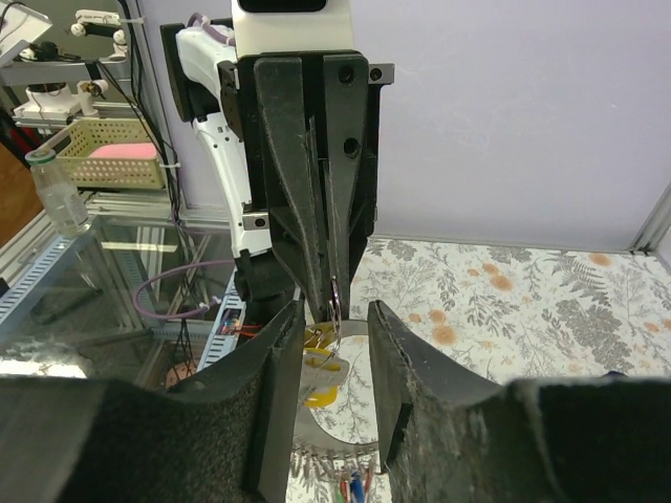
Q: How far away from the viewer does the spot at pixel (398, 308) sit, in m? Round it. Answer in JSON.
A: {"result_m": 0.70}
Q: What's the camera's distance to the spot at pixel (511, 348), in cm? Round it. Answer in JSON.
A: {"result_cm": 64}
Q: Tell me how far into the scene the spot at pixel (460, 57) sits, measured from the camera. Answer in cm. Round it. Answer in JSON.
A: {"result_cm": 68}
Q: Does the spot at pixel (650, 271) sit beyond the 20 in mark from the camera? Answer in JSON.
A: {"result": true}
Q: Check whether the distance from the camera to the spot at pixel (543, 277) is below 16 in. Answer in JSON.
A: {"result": false}
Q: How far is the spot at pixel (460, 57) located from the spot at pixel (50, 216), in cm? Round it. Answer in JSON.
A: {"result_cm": 81}
